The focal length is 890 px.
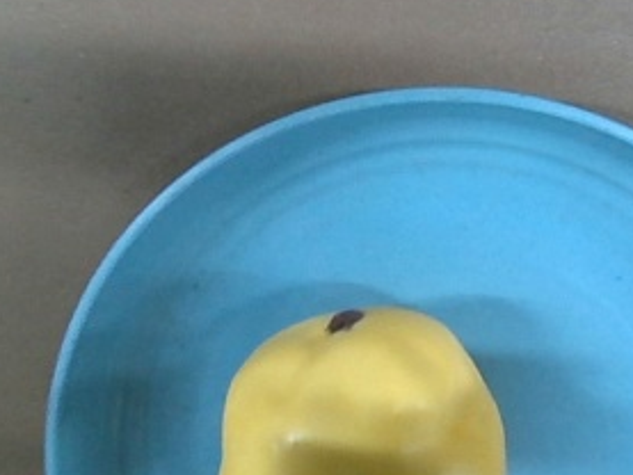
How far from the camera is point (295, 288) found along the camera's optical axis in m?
0.224

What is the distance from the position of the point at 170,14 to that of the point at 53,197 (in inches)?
2.28

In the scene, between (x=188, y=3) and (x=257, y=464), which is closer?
(x=257, y=464)

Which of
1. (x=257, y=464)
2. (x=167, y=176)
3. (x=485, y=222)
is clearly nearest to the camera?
(x=257, y=464)

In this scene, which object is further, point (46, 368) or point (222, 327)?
point (46, 368)

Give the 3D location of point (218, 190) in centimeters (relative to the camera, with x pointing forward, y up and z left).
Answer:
(21.1, 1.1, 2.2)

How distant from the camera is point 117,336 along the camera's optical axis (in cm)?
22.8

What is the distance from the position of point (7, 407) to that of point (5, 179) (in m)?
0.064

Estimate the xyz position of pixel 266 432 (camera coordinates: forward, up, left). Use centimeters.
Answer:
(18.7, -4.0, 1.0)

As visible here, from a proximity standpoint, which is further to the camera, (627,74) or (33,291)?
(33,291)

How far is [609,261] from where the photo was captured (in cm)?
20.5

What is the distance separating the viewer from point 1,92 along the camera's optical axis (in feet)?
0.781

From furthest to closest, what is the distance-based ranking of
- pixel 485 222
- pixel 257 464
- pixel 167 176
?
pixel 167 176, pixel 485 222, pixel 257 464

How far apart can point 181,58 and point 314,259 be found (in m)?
0.060

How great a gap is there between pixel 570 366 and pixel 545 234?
0.113 ft

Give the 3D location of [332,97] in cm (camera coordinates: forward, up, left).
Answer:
(21.9, 3.5, -0.4)

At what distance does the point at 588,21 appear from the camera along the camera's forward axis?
0.202 meters

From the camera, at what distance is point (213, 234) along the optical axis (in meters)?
0.219

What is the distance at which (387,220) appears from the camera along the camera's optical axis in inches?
8.47

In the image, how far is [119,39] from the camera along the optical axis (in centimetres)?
22.8

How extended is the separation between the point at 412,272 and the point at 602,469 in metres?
0.069

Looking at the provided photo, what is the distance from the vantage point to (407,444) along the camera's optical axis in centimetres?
18.0

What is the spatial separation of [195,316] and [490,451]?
0.082 m
